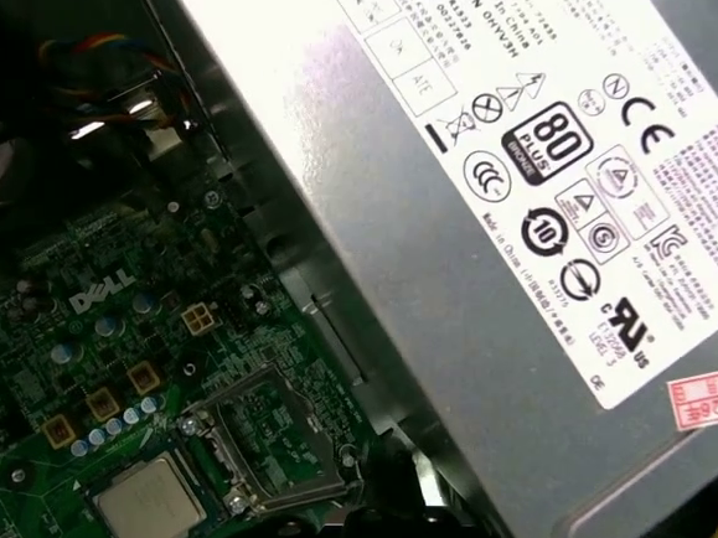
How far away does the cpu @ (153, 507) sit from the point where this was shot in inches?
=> Its depth is about 7.2 in.
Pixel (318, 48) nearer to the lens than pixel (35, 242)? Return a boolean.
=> True
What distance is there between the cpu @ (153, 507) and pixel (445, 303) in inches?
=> Just about 6.8 in.
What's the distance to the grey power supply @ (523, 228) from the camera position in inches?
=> Somewhere near 2.7 in.
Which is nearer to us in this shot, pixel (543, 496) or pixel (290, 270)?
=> Pixel (543, 496) is in front.
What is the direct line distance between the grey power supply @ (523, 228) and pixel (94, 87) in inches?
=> ~6.1 in
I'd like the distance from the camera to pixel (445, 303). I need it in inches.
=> I'd estimate 2.6 in.
